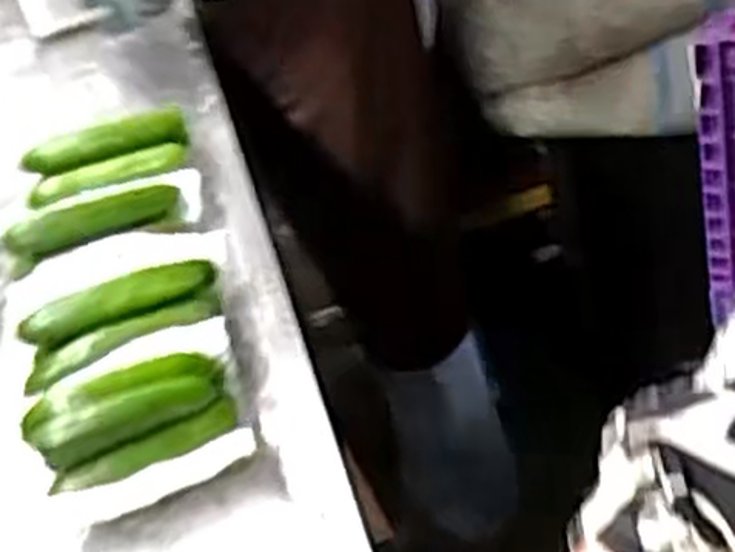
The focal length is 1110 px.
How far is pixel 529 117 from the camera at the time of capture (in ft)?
4.740

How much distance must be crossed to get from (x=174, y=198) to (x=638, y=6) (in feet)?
2.391

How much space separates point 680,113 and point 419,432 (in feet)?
1.839

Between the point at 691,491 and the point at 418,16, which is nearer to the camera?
the point at 691,491

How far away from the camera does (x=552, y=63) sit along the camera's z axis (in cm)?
141.9

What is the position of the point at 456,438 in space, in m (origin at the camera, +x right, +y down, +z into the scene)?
(0.126, 0.228, 1.564)

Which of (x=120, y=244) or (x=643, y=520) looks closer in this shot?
(x=643, y=520)

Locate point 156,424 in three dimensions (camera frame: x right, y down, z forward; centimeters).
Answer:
(-13.3, 9.3, 70.9)

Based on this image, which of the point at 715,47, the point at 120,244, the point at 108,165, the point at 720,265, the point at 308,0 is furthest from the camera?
the point at 308,0

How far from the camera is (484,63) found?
1385 mm

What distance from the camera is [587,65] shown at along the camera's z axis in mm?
1420

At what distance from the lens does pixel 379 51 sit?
1.293 meters

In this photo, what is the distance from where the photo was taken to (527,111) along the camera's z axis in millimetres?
1438

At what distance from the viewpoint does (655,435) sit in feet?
1.193

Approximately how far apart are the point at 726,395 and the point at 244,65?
37.07 inches

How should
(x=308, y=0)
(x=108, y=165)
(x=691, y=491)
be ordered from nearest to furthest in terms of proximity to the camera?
(x=691, y=491) → (x=108, y=165) → (x=308, y=0)

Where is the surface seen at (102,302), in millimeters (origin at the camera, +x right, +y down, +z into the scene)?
(-188, 19, 799)

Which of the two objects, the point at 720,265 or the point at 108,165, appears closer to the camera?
the point at 720,265

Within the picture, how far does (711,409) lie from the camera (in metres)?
0.372

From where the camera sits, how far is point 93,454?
2.333 feet

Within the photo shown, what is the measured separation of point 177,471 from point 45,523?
0.086 m

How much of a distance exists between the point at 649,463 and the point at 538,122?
3.696 ft

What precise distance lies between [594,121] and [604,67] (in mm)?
71
